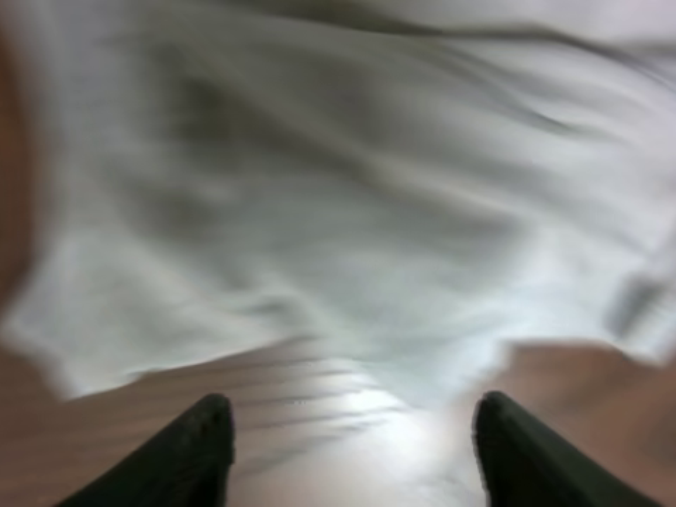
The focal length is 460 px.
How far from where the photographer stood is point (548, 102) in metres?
0.150

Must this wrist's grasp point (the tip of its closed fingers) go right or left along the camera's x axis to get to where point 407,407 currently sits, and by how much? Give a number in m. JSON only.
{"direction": "right", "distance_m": 0.024}

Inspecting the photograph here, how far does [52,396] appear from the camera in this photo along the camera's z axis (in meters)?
0.168

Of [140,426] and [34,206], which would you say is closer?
[34,206]

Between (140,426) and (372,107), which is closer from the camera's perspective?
(372,107)

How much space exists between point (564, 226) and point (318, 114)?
0.095 m

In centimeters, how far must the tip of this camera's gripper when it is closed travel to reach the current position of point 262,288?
7.4

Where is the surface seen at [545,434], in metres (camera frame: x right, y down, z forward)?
(0.033, 0.029, 0.071)

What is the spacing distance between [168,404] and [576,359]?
0.158m

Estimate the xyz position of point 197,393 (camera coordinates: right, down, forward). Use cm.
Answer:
(-5.2, 5.2, 17.1)

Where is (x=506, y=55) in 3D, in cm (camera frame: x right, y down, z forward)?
(5.5, -6.4, 14.6)

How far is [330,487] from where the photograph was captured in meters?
0.184

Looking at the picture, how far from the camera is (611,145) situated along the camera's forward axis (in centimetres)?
15.5

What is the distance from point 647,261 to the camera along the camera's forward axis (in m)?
0.166

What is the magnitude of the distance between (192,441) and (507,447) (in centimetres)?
5.2

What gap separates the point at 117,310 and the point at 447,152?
12.3 cm

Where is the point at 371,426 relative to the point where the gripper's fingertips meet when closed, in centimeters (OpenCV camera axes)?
(1.0, 3.3, 8.2)

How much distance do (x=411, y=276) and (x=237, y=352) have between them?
0.223 feet

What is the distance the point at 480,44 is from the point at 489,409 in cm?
11.5

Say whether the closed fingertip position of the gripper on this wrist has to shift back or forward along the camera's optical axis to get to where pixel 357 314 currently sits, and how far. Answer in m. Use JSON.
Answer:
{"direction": "forward", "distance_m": 0.069}

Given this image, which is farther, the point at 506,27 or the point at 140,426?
the point at 140,426

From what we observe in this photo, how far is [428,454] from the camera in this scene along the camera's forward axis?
0.597ft

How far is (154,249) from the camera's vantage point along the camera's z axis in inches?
6.09

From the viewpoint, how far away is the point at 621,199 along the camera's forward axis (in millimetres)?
159

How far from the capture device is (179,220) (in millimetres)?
153
